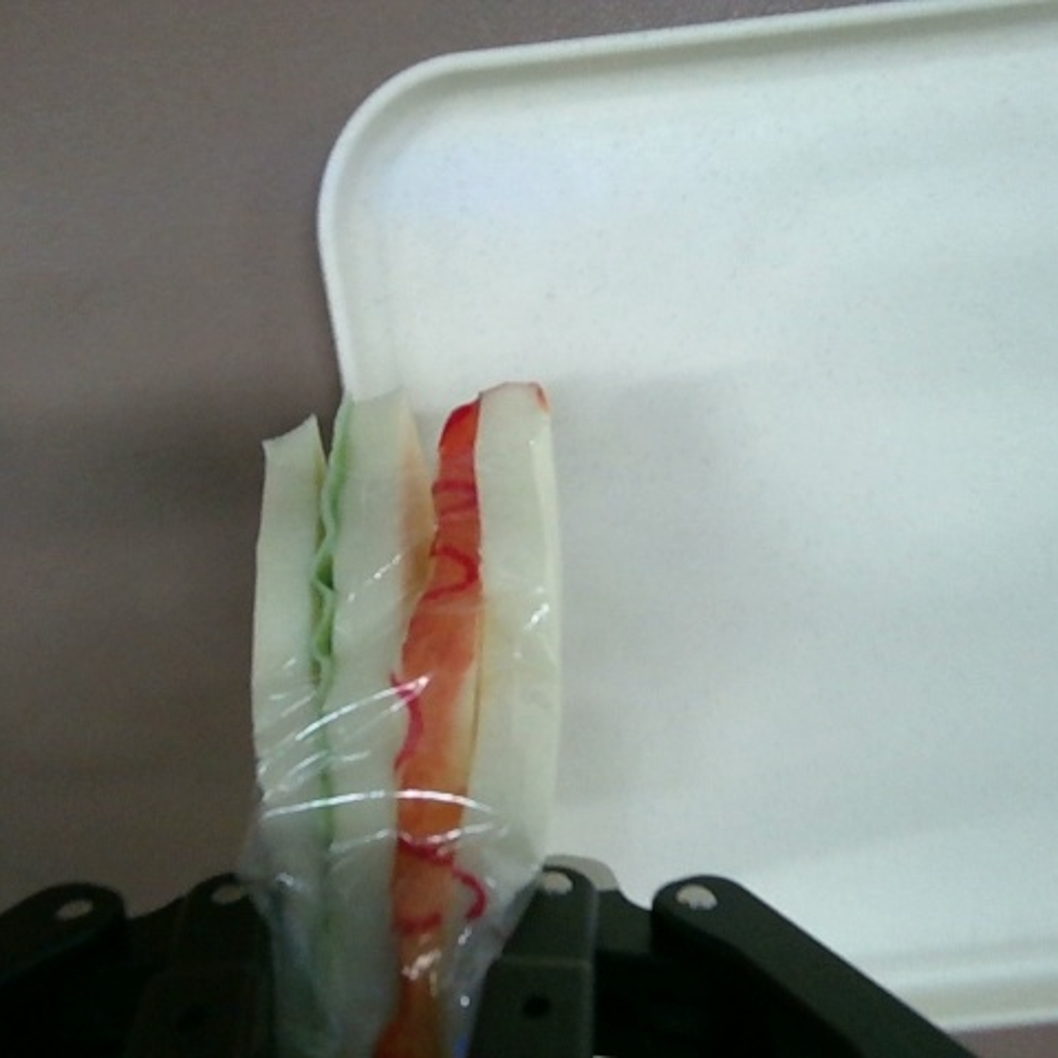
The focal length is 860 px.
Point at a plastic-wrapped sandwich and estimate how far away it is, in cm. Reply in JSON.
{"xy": [406, 638], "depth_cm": 12.5}
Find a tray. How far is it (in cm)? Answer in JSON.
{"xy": [858, 285], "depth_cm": 19.7}
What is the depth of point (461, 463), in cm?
14.5
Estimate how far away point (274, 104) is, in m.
0.186
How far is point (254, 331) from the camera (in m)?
0.201
